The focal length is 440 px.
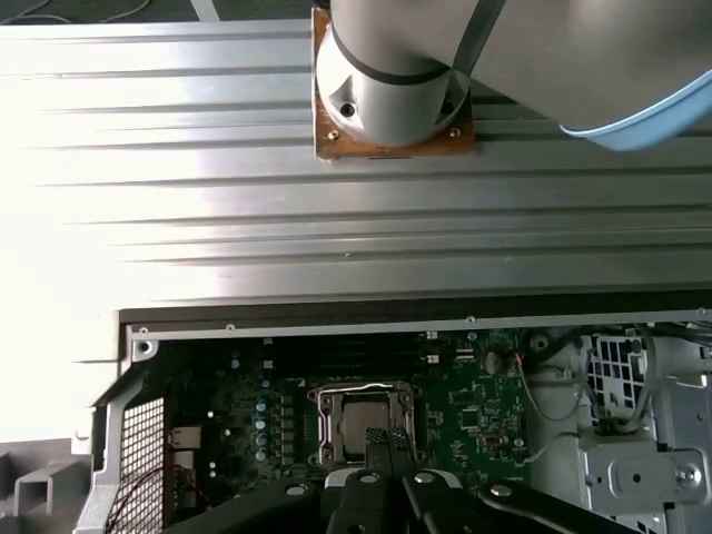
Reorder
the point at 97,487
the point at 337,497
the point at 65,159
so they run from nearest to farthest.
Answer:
the point at 337,497
the point at 97,487
the point at 65,159

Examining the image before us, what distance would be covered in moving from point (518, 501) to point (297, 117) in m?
0.42

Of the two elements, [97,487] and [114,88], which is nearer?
[97,487]

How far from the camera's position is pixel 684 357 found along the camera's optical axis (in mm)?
318

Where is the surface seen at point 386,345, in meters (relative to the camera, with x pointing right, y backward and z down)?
(0.027, -0.399, 0.066)

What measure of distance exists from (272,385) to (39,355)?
0.766 ft

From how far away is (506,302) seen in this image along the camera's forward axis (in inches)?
10.08

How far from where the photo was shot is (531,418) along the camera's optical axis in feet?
1.32

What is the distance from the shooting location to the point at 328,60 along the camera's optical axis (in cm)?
39.4

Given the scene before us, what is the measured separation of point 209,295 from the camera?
43.2cm

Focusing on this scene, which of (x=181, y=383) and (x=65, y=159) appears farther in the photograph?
(x=65, y=159)

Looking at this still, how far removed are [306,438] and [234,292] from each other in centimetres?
15.5

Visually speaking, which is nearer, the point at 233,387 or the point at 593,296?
the point at 593,296

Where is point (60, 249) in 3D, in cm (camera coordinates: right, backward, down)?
(-29.5, -43.4, -2.3)

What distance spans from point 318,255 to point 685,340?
1.021 feet

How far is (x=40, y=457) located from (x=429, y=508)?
461mm

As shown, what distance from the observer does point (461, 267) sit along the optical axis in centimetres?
43.8

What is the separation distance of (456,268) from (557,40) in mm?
233

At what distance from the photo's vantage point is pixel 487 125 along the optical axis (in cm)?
45.6

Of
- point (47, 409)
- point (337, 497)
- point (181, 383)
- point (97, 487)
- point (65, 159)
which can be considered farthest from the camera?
point (65, 159)

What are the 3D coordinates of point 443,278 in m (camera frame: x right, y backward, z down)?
(0.086, -0.436, 0.006)

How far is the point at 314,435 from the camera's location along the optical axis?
389 mm

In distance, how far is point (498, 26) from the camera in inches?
9.71
